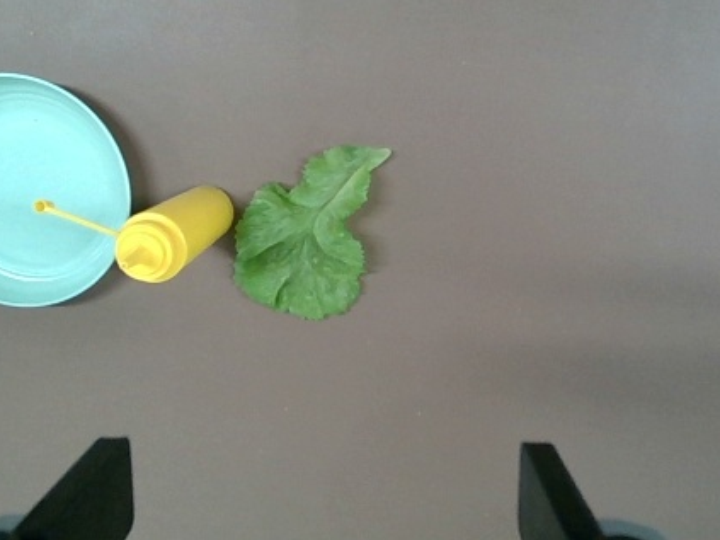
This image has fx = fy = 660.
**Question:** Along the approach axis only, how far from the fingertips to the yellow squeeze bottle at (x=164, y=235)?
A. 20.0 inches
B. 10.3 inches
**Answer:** B

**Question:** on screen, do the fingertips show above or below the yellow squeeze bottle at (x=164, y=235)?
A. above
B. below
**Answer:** B

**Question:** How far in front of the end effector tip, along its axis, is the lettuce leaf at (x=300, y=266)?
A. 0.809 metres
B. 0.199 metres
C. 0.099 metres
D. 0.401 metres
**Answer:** D

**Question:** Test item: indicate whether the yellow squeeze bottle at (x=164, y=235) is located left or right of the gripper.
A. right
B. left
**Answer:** B

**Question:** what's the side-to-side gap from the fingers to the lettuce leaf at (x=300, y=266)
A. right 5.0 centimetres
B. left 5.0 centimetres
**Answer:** B

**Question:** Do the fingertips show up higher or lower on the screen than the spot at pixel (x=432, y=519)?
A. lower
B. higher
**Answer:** B

